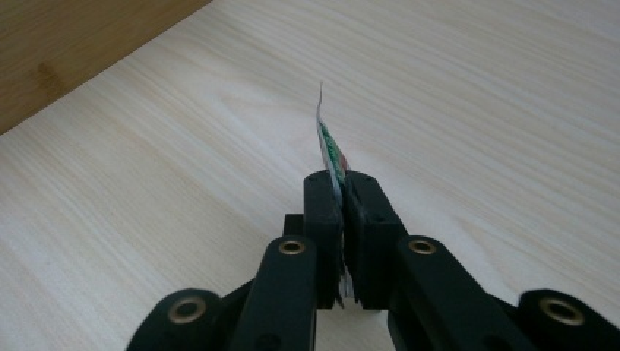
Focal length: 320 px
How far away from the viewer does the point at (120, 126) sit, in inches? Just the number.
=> 8
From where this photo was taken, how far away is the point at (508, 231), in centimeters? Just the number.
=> 17
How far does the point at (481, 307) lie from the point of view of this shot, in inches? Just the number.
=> 2
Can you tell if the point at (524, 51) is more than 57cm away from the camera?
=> No
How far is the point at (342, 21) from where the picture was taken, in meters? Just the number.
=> 0.25
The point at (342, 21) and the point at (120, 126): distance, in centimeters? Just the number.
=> 18
